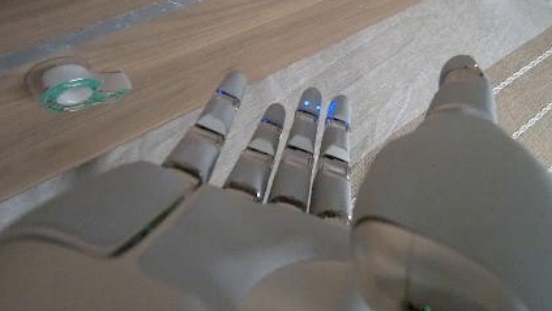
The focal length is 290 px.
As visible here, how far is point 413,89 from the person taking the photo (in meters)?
0.614

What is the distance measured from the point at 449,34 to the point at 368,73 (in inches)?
10.37

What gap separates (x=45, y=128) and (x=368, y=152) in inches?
19.30

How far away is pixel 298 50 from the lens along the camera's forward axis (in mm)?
562

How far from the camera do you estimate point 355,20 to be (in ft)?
1.876

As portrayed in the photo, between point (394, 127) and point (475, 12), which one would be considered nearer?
point (394, 127)

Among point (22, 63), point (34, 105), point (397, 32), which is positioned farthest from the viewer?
point (397, 32)

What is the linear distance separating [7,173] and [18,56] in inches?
8.52

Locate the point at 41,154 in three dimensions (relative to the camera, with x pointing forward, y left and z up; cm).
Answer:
(44.4, 29.7, 0.4)

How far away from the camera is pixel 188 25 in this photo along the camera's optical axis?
0.353 meters

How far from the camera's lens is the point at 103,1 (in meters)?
0.279

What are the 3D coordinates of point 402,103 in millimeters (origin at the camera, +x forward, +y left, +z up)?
(605, -284, 107)

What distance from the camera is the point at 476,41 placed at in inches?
25.92

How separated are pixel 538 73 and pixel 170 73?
2.858 ft

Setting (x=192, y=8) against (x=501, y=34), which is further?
(x=501, y=34)

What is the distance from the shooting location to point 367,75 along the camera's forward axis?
615 millimetres

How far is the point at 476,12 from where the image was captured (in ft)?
2.229

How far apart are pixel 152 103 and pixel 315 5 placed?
0.285 metres

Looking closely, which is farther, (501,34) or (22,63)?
(501,34)

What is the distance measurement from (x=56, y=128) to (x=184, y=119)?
185 mm

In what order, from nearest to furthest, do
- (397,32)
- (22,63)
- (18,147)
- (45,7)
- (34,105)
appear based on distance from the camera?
(45,7) < (22,63) < (34,105) < (18,147) < (397,32)

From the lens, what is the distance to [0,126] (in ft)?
1.185

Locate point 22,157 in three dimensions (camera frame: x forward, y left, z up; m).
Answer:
(0.429, 0.306, 0.001)
